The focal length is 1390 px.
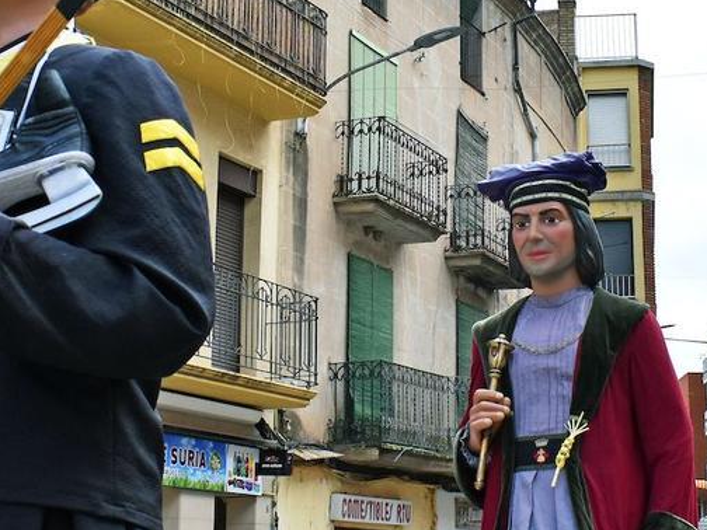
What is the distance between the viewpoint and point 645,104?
3747cm

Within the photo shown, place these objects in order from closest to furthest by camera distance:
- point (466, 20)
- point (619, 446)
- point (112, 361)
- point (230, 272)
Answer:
point (112, 361)
point (619, 446)
point (230, 272)
point (466, 20)

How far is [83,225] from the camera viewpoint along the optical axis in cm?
222

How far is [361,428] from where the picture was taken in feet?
65.1

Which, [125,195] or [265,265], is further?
[265,265]

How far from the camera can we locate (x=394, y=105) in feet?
72.9

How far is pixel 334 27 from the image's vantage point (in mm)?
20785

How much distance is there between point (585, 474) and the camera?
409cm

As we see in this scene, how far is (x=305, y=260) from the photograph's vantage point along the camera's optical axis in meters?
19.5

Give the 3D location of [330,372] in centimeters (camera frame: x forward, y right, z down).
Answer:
(1995, -32, 153)

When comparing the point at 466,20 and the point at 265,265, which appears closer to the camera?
the point at 265,265

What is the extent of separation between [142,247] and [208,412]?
1516 centimetres

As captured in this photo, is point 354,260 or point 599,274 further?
point 354,260

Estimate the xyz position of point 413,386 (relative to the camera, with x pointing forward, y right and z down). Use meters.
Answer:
(21.36, 0.92, 1.86)

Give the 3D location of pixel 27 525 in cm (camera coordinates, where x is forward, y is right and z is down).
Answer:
(208, -48, 38)

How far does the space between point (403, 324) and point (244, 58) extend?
6.56 meters

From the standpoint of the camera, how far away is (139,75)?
7.91 feet

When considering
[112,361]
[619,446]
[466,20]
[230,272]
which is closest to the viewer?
[112,361]

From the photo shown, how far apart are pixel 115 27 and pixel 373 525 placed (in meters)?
8.92

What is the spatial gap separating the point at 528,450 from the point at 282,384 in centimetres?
1372

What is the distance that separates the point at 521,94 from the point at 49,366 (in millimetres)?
26728

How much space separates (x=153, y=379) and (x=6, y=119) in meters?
0.49

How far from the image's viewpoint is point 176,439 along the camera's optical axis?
1640cm
